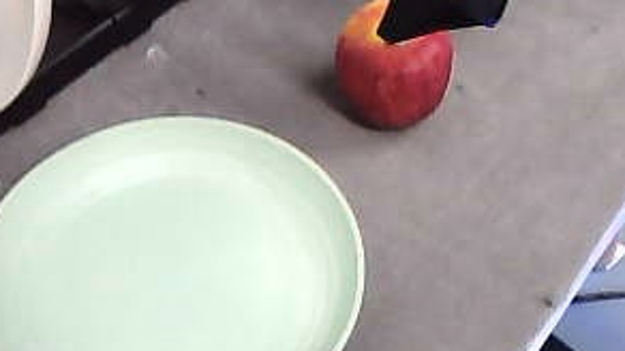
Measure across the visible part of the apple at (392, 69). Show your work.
Physical size: about 7.0 cm
Edges: (338, 39), (441, 96)
Size in the image = sqrt((441 - 338)^2 + (96 - 39)^2) = 118 px
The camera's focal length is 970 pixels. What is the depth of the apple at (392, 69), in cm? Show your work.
Distance from the camera = focal length * physical size / size in the image = 970 * 7.0 / 118 = 57.5 cm
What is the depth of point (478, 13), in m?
0.488
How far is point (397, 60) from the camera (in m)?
0.554
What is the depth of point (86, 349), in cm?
49.7
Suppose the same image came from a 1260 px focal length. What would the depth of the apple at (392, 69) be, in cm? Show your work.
Distance from the camera = focal length * physical size / size in the image = 1260 * 7.0 / 118 = 74.7 cm
